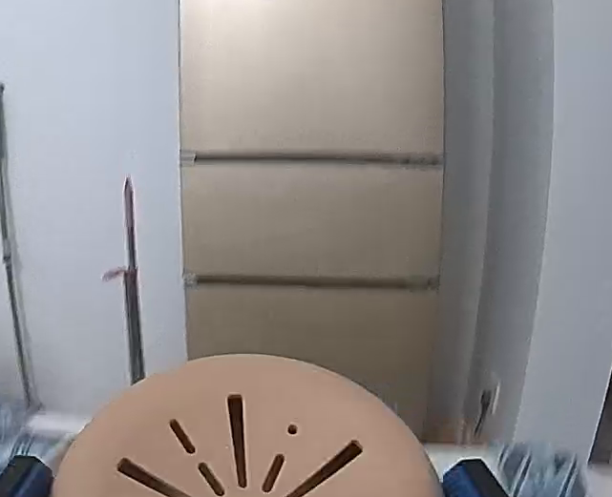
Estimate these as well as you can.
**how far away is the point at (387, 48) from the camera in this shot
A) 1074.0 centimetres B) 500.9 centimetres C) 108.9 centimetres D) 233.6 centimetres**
C

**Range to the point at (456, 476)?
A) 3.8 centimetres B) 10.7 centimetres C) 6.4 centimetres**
B

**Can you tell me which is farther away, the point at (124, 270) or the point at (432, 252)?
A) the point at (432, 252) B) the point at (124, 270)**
B

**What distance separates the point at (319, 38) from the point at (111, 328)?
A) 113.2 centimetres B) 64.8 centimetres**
A

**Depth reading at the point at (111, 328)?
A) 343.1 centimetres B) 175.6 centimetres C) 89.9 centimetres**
B

